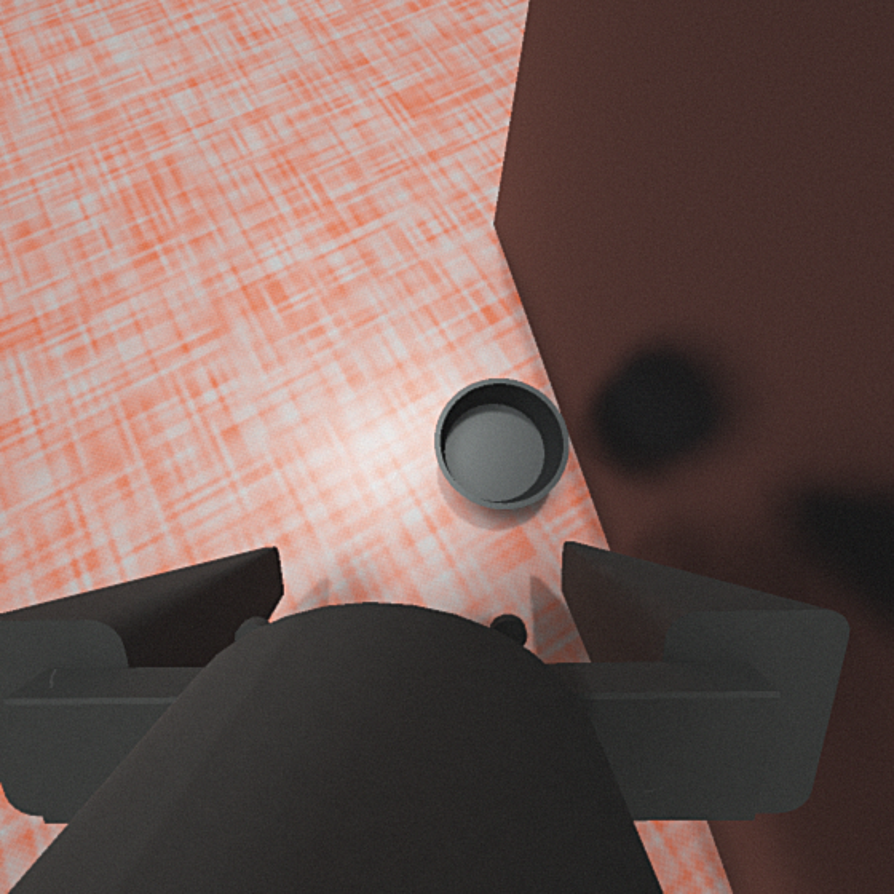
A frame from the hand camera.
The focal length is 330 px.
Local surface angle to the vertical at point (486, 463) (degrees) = 90
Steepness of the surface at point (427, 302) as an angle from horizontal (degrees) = 0
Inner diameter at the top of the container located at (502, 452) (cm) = 5
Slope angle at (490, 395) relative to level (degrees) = 84
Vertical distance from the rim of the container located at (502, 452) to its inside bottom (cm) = 2
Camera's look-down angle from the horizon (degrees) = 77
